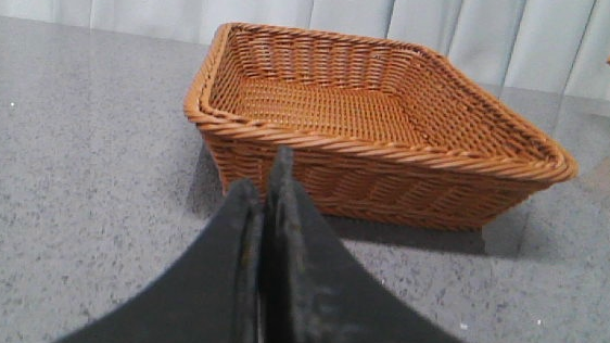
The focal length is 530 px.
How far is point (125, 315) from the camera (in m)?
0.065
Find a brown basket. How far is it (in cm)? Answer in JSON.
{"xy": [351, 126], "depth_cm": 49.3}
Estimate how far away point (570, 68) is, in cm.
80.4
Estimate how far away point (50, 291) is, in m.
0.248
